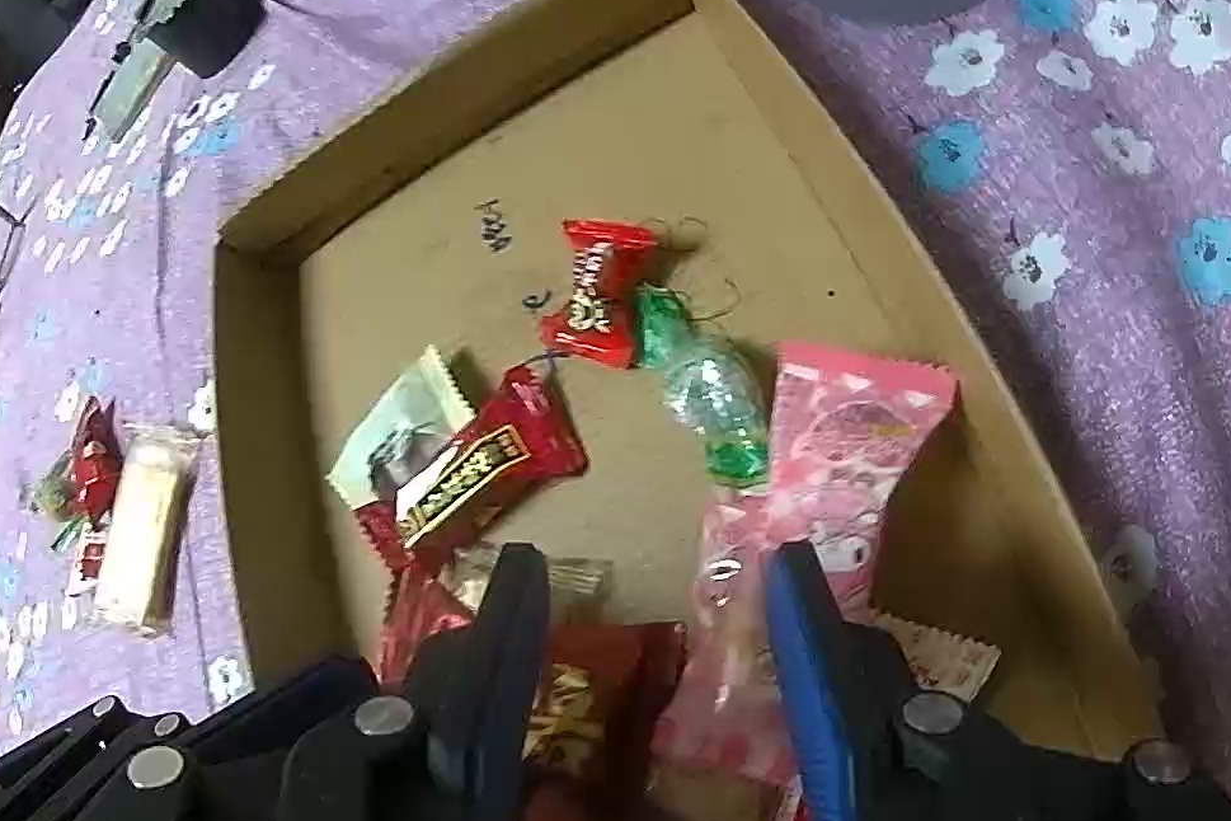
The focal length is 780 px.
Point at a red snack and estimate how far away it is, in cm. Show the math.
Pixel: (611, 254)
Edges: (584, 356), (609, 222)
Span in pixels = sqrt((609 - 584)**2 + (356 - 222)**2) = 136 px
True span ~ 3.8 cm
Depth = focal length * true span / span in pixels = 780 * 3.8 / 136 = 21.8 cm
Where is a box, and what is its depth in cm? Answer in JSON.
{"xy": [633, 93], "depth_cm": 25.5}
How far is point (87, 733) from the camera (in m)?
0.13
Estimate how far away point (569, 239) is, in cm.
22.3
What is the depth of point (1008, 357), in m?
0.18
